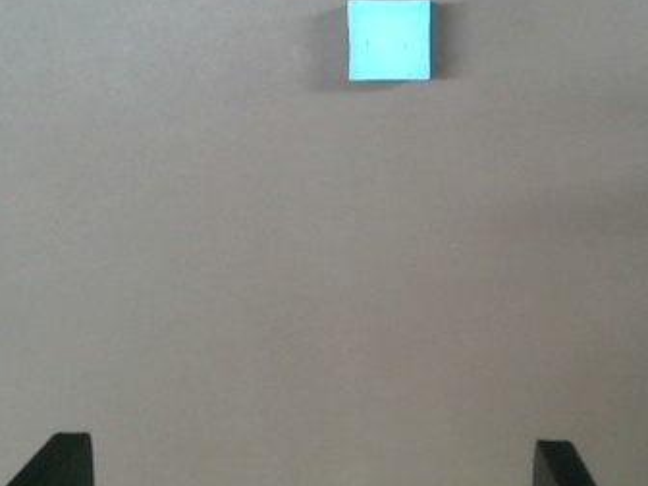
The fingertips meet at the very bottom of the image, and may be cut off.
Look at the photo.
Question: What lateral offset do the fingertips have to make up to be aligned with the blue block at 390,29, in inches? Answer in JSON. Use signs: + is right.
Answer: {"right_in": 1.3}

